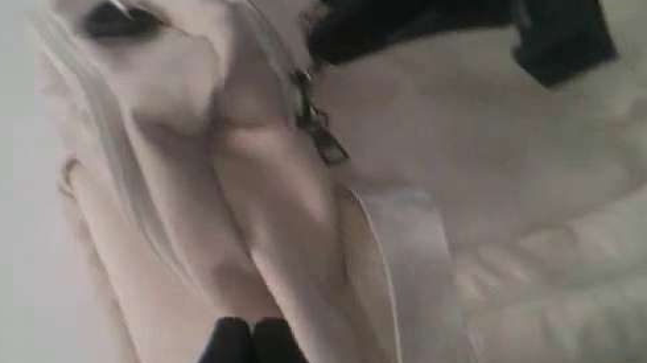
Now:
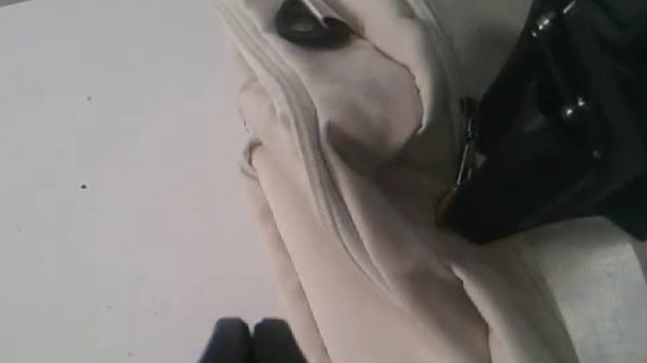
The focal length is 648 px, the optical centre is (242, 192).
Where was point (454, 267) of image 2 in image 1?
[245, 268]
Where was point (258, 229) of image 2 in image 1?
[76, 247]
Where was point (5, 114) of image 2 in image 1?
out of view
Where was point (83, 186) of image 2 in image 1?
out of view
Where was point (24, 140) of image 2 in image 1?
out of view
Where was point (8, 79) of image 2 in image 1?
out of view
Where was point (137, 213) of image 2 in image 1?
out of view
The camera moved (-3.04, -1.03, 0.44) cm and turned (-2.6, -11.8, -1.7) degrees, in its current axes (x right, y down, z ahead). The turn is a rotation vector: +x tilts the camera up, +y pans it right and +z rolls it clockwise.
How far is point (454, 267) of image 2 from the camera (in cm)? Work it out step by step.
Same point in image 1: (245, 268)
Lens distortion: small
With the camera's turn undone = (245, 268) rotated by (2.6, 11.8, 1.7) degrees = (378, 242)
Shift in x = 378 − 454 = -76 px
Pixels from centre = 378 − 242 = 136 px
Depth = (focal length × move right − pixels from centre × move ahead) / shift = (648 × (-3.04) − 136 × 0.44) / (-76) = (-1969.92 − 59.84) / (-76) = -2029.76 / (-76) = 26.7 cm
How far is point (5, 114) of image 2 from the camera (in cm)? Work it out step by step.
Same point in image 1: out of view, so can't triangulate
Estimated depth ≈ 55.6 cm
